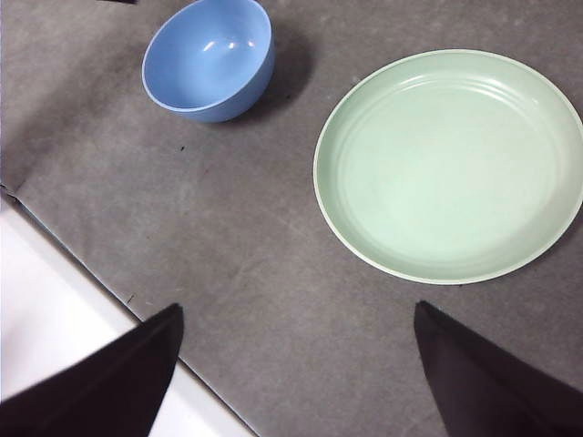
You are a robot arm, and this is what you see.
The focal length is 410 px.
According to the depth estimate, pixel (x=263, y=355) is 12.9 in from the camera.
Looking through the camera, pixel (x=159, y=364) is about 4.1 in away.
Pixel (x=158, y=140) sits 17.4 in from the camera.
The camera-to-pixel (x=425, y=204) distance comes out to 13.0 in.
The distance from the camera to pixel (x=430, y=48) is 15.1 in.
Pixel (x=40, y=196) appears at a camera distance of 18.1 in.
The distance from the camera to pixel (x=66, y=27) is 22.0 in.
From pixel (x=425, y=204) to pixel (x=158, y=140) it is 11.2 in.
